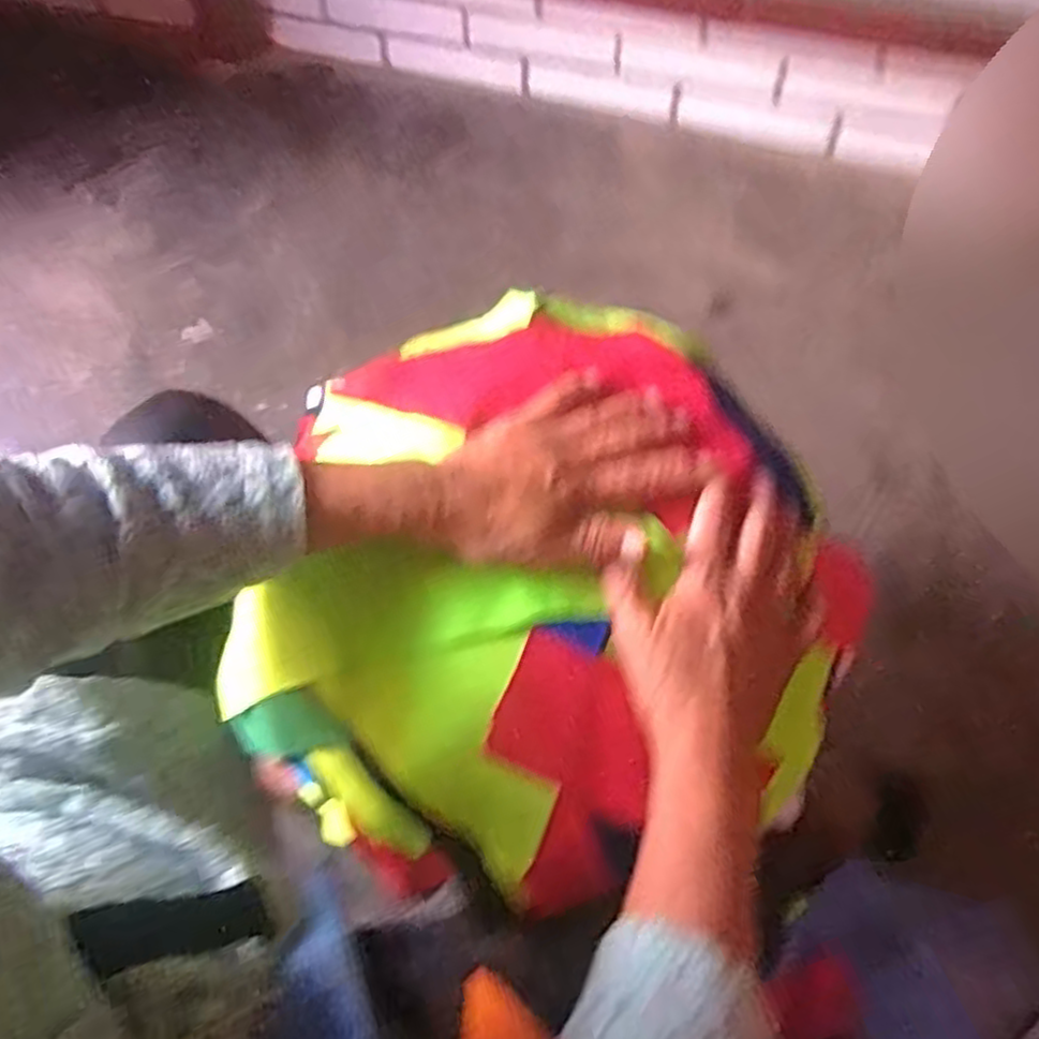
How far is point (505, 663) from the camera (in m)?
0.411
